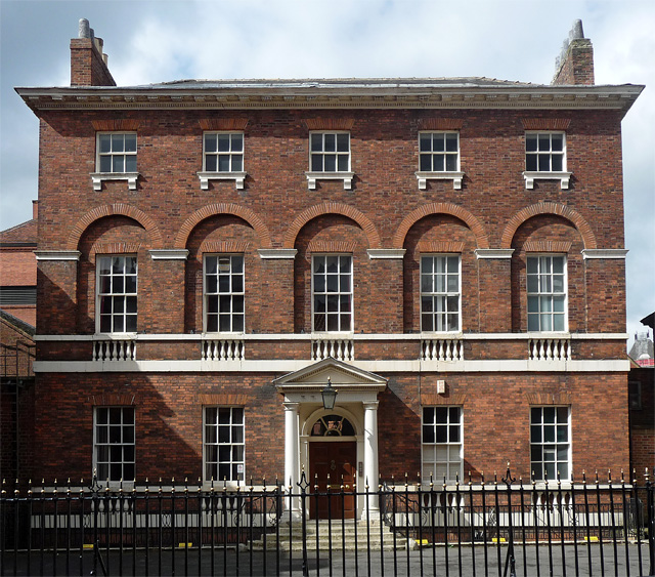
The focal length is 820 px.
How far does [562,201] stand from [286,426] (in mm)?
9614

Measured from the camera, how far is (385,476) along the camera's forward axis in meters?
21.4

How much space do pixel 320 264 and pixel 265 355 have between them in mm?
2862

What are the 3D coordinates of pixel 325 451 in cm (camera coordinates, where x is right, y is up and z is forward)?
(-4, -431, 2186)

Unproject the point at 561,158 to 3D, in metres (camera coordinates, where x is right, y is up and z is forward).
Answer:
(6.46, 3.59, 22.77)

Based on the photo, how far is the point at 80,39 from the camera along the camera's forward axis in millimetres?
23266

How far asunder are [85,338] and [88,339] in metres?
0.09

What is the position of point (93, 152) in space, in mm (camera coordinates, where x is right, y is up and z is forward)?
(-6404, 3727, 22578)

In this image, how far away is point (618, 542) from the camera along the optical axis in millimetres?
20906

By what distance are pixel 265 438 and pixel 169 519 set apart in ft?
10.3

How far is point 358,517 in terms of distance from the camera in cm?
2080

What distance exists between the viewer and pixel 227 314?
872 inches

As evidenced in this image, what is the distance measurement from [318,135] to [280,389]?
703 cm

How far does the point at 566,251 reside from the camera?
2234cm

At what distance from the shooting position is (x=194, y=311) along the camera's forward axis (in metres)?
22.1

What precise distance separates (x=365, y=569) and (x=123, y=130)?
1332cm

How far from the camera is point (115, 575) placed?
16688 millimetres

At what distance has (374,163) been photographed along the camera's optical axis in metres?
22.5
